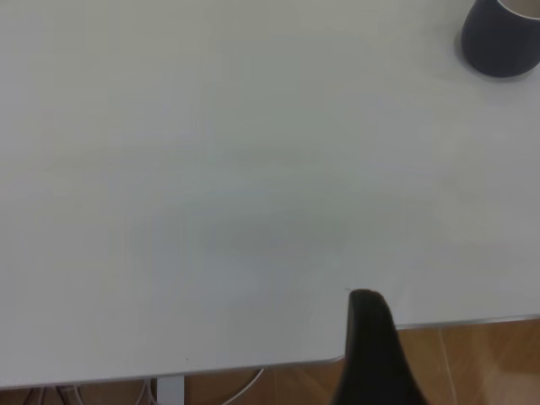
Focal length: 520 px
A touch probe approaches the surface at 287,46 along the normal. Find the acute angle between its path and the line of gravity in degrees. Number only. 0
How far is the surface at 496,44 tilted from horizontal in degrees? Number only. 79
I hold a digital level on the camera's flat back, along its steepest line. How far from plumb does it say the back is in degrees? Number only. 65
